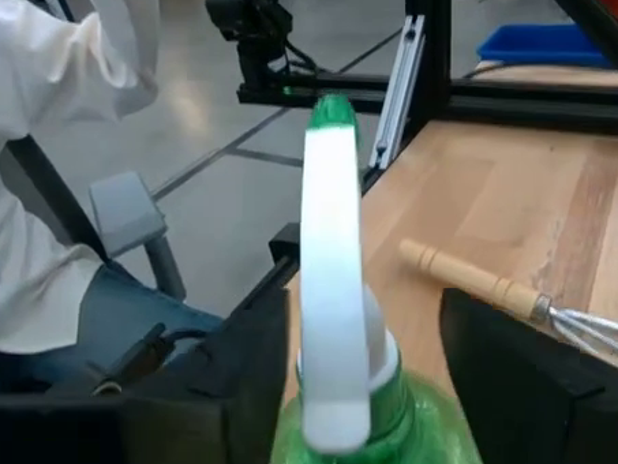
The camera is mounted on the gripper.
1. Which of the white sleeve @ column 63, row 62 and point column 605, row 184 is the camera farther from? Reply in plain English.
The white sleeve @ column 63, row 62 is more distant.
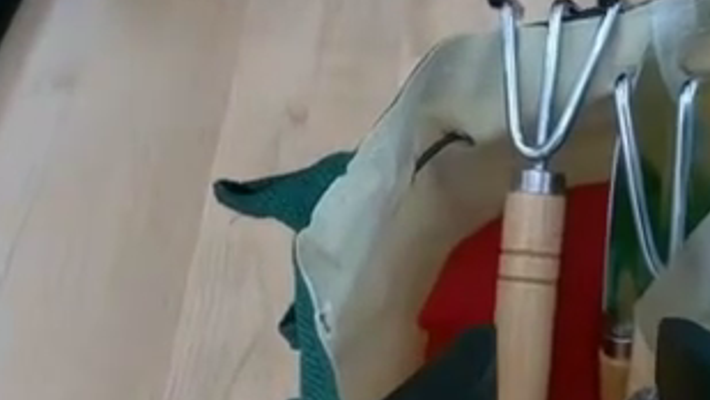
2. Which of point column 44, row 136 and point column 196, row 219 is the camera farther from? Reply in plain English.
Point column 44, row 136 is more distant.
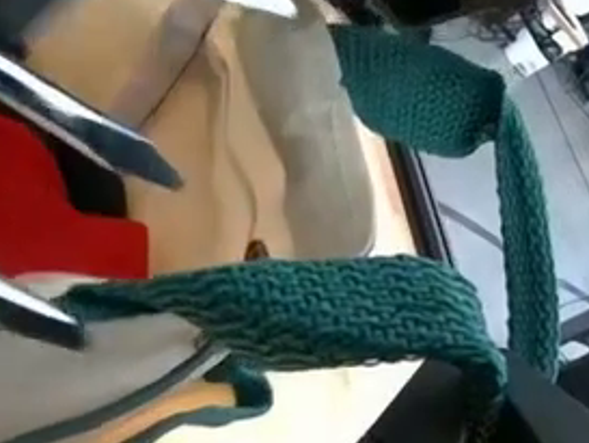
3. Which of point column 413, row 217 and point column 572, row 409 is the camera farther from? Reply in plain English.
Point column 413, row 217 is more distant.
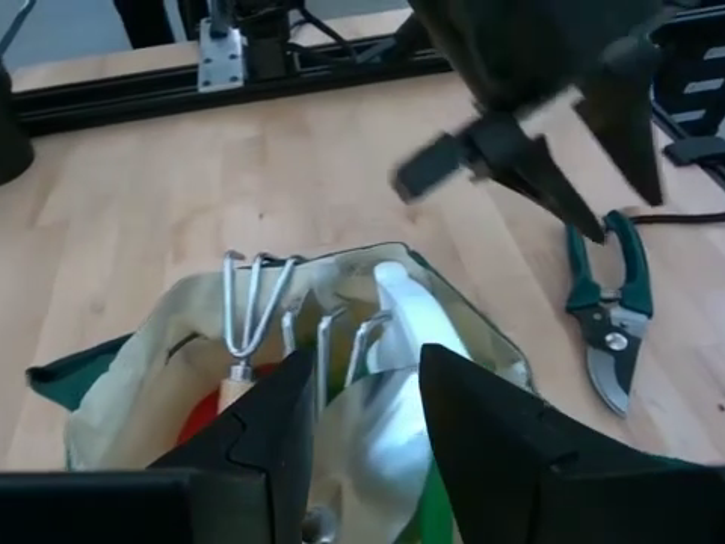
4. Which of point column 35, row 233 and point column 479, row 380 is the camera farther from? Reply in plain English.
Point column 35, row 233 is more distant.
